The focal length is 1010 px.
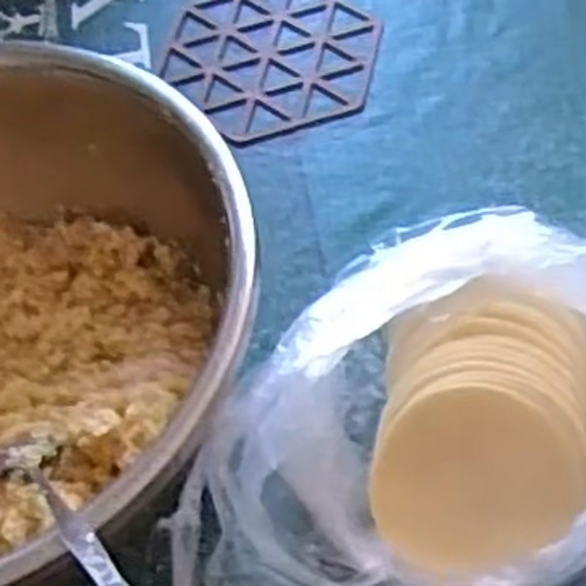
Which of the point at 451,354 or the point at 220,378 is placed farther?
the point at 451,354

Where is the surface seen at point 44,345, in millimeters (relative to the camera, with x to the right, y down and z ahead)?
(-115, 24, 468)

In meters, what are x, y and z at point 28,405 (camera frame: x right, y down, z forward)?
(-0.110, 0.047, 0.424)

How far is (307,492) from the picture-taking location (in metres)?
0.401

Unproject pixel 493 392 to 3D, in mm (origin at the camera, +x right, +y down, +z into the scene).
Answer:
(78, 39, 395)

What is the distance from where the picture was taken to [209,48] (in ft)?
1.978

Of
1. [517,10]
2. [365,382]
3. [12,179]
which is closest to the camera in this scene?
[365,382]

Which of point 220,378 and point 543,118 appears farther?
point 543,118

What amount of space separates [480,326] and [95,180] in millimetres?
213

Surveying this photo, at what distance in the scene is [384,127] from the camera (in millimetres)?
553

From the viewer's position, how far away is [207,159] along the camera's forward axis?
0.402 meters

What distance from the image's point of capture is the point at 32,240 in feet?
1.627

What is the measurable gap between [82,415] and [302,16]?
0.329m

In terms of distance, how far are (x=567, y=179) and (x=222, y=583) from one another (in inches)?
10.98

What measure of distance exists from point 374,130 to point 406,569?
0.251 m

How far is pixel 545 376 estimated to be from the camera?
40.3 cm

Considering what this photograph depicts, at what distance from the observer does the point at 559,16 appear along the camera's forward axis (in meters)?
0.593

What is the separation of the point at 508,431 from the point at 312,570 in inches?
3.66

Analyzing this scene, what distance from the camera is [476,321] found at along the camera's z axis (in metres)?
0.411

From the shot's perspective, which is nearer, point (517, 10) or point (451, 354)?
point (451, 354)

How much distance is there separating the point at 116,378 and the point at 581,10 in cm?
36.3

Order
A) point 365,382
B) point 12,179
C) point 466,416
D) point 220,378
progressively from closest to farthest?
point 220,378, point 466,416, point 365,382, point 12,179

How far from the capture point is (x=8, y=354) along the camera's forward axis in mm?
470
